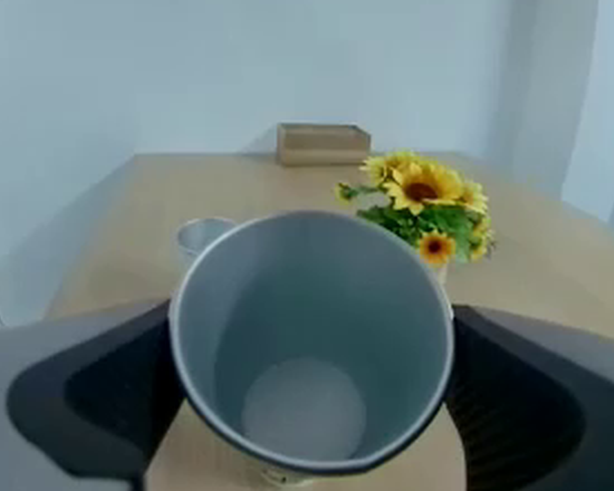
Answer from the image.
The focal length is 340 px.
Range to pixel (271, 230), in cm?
I'd estimate 10.2 centimeters.
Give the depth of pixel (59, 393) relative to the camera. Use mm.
Estimated at 51 millimeters.
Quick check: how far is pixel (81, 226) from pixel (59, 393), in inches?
I get 39.3 inches.
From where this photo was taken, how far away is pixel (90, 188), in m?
Close to 0.809 meters.
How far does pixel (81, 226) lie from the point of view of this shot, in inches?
Somewhere near 33.8 inches.
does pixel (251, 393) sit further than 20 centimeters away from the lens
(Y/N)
N
